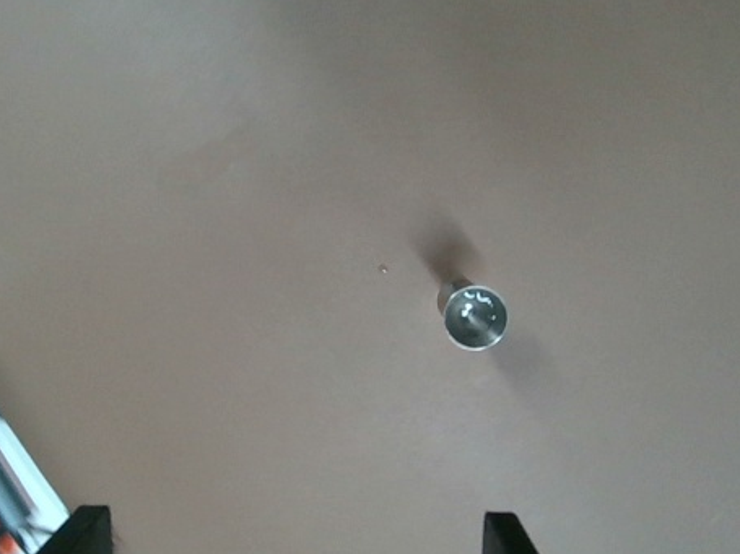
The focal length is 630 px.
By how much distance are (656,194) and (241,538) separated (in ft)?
1.689

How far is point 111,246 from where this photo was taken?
0.603m

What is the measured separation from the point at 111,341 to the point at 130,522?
0.189m

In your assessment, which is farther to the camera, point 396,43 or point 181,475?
point 181,475

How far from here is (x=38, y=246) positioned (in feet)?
1.990

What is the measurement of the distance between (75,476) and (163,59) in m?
0.426

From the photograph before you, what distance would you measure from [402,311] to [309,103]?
211 millimetres

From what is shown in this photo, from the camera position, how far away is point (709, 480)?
59.5 centimetres

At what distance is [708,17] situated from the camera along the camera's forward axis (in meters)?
0.565

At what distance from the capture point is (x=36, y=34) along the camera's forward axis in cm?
59.2

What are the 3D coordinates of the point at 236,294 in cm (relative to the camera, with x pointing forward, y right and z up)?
(60.2, -12.9, -1.8)

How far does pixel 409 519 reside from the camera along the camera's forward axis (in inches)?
24.04

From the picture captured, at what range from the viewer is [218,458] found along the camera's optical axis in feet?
2.017

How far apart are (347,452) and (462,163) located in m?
0.295

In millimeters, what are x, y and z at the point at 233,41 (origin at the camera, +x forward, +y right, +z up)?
(585, -127, 218)

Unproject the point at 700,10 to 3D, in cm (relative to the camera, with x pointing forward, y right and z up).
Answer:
(56.5, 28.4, 22.9)

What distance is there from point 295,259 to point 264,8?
231 mm

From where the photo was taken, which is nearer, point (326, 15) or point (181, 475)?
point (326, 15)

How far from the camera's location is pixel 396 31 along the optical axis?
57.8cm

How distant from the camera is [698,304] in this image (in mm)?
584
